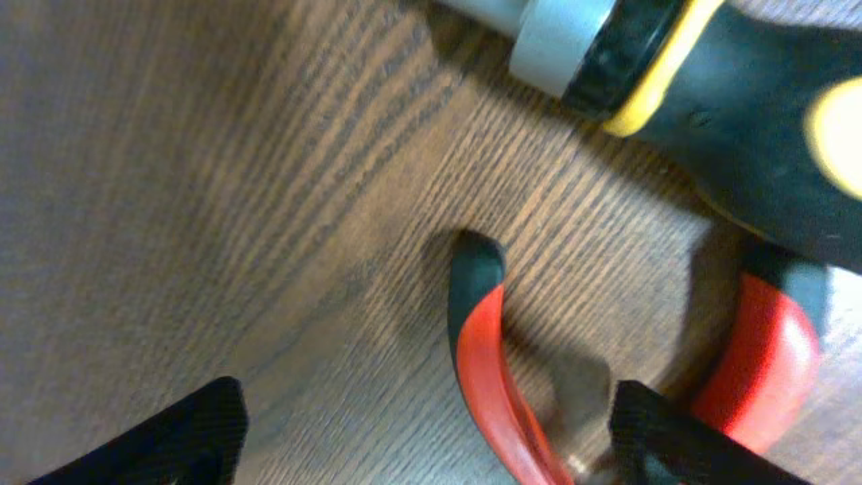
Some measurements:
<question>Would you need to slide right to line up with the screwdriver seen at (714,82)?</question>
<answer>yes</answer>
